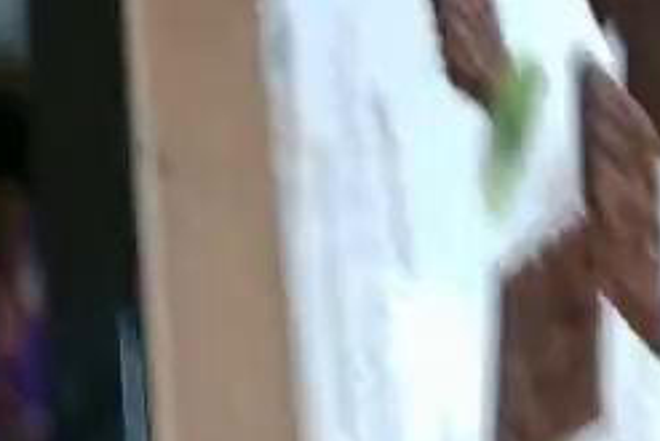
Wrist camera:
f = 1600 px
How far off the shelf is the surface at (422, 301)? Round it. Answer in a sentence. Its height is 2in.
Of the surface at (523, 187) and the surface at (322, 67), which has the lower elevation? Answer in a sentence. It's the surface at (322, 67).
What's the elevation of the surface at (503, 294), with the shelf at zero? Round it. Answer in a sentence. Its height is 3in.
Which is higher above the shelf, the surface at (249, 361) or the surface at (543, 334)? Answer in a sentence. The surface at (543, 334) is higher.
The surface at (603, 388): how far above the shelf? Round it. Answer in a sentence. Its height is 4in.
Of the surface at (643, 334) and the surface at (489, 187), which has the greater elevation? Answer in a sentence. The surface at (643, 334) is higher.
